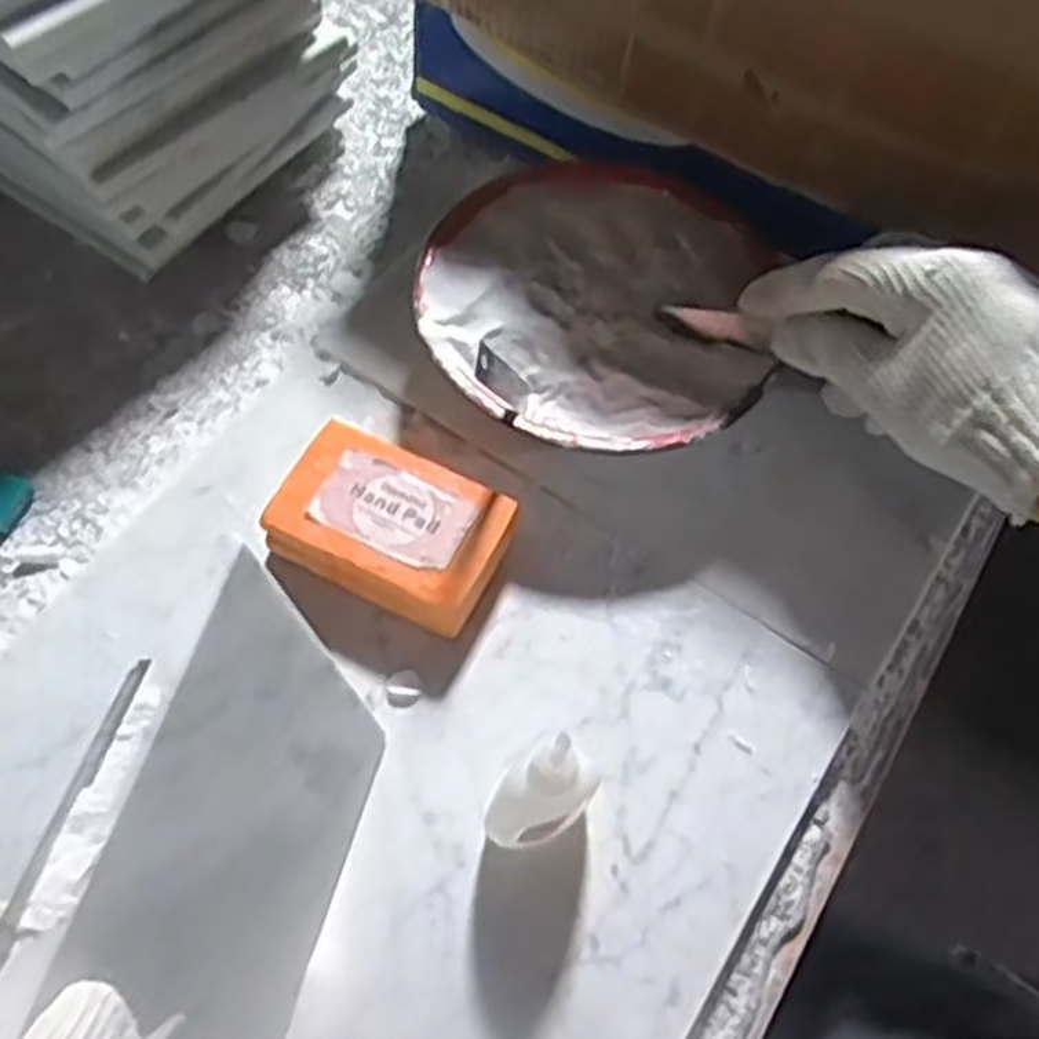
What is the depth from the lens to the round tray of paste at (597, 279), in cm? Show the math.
Edge pixels: (418, 262), (772, 262)
Real size parallel to the image plane ~ 16.1 cm
Apparent size = 772 - 418 = 354 px
Focal length ~ 1050 px
Depth = focal length * real size / apparent size = 1050 * 16.1 / 354 = 47.8 cm
